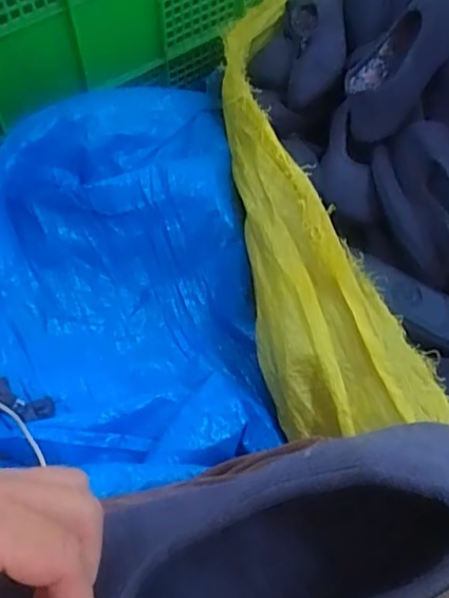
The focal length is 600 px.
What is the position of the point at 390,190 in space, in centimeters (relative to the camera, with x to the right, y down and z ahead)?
(21.4, -13.9, 77.3)

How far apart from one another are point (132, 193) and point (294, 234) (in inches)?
7.88

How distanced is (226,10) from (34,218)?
56.3 cm

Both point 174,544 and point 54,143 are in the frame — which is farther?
point 54,143

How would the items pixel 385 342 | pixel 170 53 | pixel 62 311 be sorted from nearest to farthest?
pixel 385 342 → pixel 62 311 → pixel 170 53

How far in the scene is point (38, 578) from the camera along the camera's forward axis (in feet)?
0.762

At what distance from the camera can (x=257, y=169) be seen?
0.744 meters

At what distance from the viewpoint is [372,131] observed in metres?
0.827

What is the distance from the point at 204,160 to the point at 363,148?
23.3cm

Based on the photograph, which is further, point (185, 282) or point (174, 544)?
point (185, 282)

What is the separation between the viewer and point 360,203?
31.32 inches

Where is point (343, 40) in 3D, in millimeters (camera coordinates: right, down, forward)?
(188, -406, 951)

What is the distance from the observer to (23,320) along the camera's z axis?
0.688 metres

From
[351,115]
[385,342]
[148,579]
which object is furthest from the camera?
[351,115]

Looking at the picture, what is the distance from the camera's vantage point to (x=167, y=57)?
39.48 inches

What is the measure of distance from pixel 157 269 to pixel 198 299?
2.41 inches

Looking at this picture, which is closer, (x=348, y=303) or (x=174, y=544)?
(x=174, y=544)

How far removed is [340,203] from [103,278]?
1.094 ft

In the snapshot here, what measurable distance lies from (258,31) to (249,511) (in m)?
0.923

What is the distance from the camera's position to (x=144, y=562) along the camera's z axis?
0.851 feet

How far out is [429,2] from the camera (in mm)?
806

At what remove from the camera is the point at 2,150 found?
2.313ft

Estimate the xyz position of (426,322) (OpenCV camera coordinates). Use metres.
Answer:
(0.228, 0.027, 0.673)
